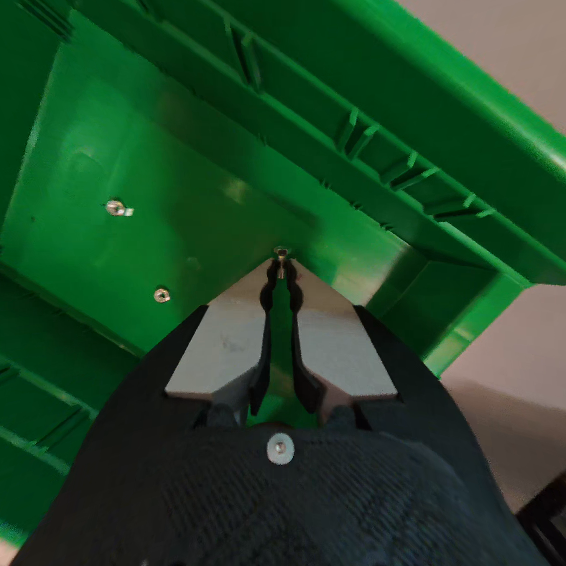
Roughly how far is the spot at pixel column 54, row 54 from the spot at pixel column 69, row 52 in the actual scene?
0.3 inches

Hey, which is nearer the camera, the spot at pixel column 68, row 197 or the spot at pixel column 219, row 106?
the spot at pixel column 219, row 106

Please give distance of the spot at pixel column 219, row 106 from the spot at pixel column 47, row 134.
4.6 inches

Next, the distance between the spot at pixel column 217, row 161 and the spot at pixel column 68, row 197.
4.3 inches

Depth of the spot at pixel column 69, row 52 from the viewer?
5.6 inches

How far is the spot at pixel column 383, row 140 from where the picture was taken?
3.1 inches

Need depth of the spot at pixel column 54, row 54 from the camera.
5.6 inches

